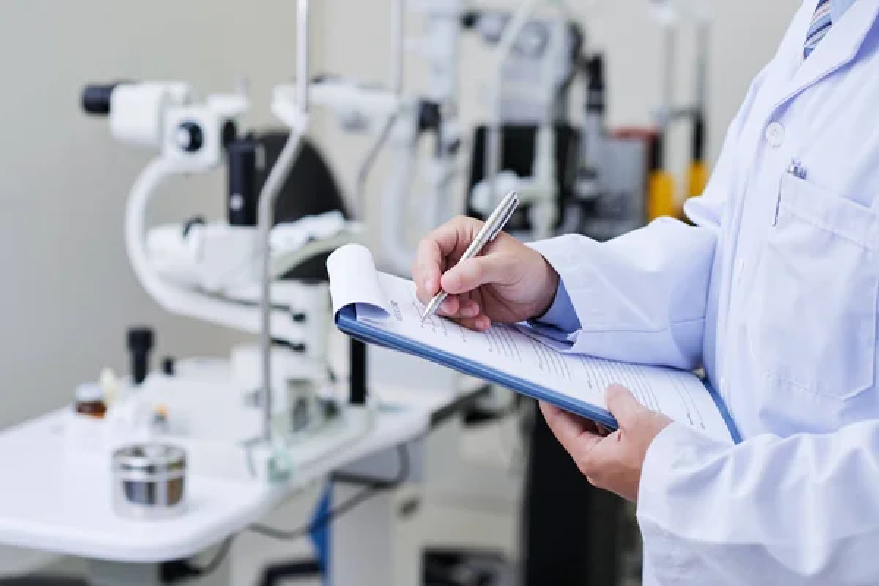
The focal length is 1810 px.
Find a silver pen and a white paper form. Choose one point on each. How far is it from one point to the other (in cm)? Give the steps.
Silver pen: at (481, 242), depth ≈ 142.5 cm
White paper form: at (519, 349), depth ≈ 139.3 cm
Offset across the image ≈ 8.8 cm
Depth offset = 142.5 − 139.3 = 3.2 cm
Straight-line distance = √(offset across the image² + depth offset²) = √(8.8² + 3.2²) = 9.4 cm
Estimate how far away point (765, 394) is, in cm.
135.9
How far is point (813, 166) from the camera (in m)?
1.34
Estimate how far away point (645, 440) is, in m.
1.31
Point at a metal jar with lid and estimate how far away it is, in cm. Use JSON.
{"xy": [148, 481], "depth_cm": 180.0}
